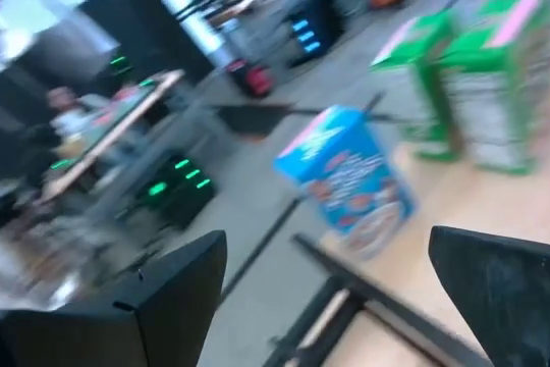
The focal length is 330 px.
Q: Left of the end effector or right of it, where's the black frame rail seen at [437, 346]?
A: right
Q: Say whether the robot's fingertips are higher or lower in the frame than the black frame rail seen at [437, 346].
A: higher
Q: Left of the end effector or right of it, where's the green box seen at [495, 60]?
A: right
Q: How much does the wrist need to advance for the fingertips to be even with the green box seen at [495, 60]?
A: 134 millimeters
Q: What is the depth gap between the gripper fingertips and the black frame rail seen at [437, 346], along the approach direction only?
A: 81 millimeters
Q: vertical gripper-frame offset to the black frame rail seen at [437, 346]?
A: down by 127 millimeters
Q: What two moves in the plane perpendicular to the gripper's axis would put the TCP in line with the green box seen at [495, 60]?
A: right by 120 millimeters, up by 60 millimeters
